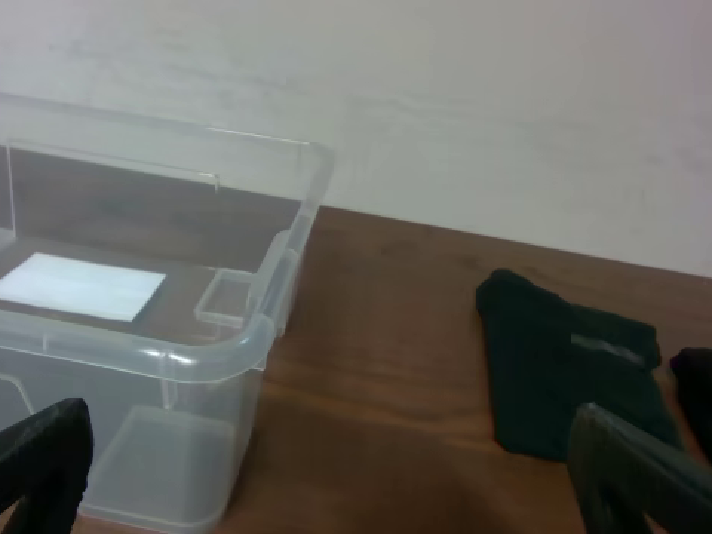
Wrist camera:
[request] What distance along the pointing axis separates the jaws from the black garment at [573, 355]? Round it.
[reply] Looks like 0.23 m.
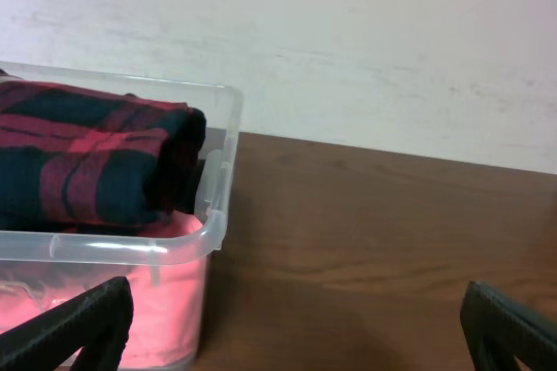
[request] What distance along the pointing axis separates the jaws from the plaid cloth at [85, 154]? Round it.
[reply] Looks like 0.09 m.
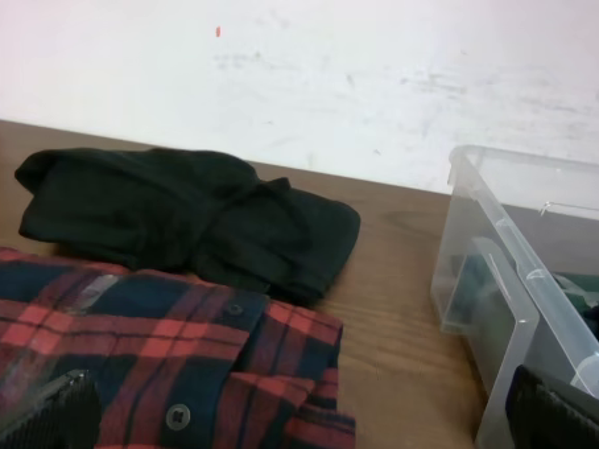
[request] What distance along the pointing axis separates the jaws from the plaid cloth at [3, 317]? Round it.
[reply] Looks like 0.12 m.
